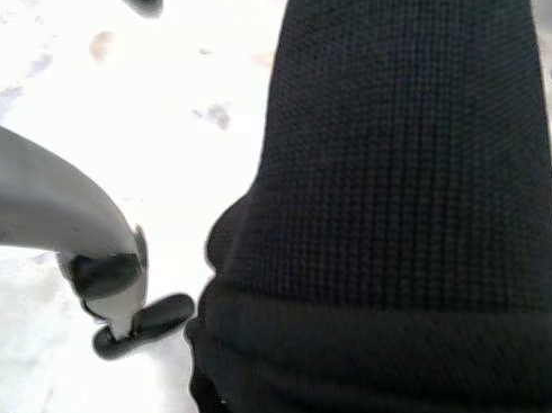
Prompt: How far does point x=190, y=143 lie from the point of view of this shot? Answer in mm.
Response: 988 mm

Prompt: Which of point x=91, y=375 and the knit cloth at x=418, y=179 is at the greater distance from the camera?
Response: point x=91, y=375

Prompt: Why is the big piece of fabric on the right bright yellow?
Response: It isn't yellow; it's black.

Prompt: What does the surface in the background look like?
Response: It is a very bright, whitish surface with a few faint darker patches.

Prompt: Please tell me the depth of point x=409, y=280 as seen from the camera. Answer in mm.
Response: 66 mm

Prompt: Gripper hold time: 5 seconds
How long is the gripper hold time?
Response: 5 seconds

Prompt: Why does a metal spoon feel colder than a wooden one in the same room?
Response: Metal conducts heat away from your hand faster than wood does.

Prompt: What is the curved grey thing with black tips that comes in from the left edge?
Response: It looks like part of the robot's gripper, with dark pads at its end.

